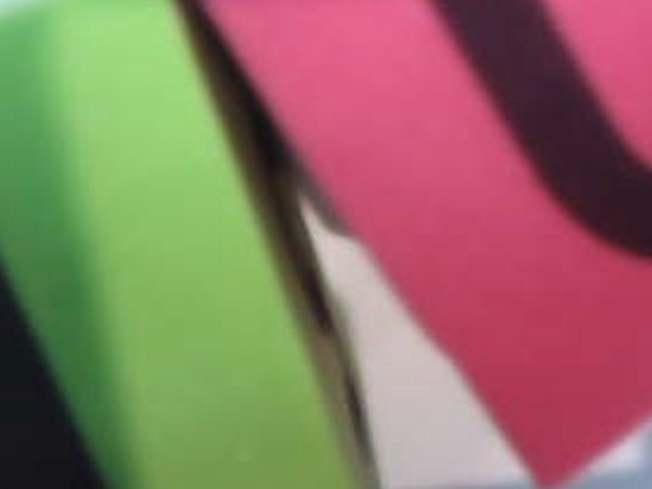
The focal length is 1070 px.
Question: Work out how far the point at column 242, row 412 is from the camera's viewpoint.
[1] 0.069 meters [2] 0.034 meters
Answer: 1

Question: How far off is the point at column 57, row 329 from whoever took this picture?
[1] 0.033 meters [2] 0.273 meters [3] 0.135 meters [4] 0.067 meters
Answer: 4

Question: The point at column 102, row 291 — depth?
[1] 0.199 meters [2] 0.038 meters [3] 0.115 meters [4] 0.067 meters
Answer: 4

Question: depth of the point at column 227, row 294
[1] 0.032 meters [2] 0.046 meters [3] 0.067 meters
Answer: 3

Question: Depth of the point at column 421, row 301 from the viewer?
[1] 0.071 meters [2] 0.023 meters [3] 0.041 meters
Answer: 1

Question: please estimate depth for the point at column 464, row 135
[1] 0.138 meters [2] 0.282 meters [3] 0.573 meters [4] 0.068 meters
Answer: 4

Question: i need the depth for the point at column 79, row 187
[1] 0.065 meters [2] 0.117 meters [3] 0.036 meters [4] 0.212 meters
Answer: 1

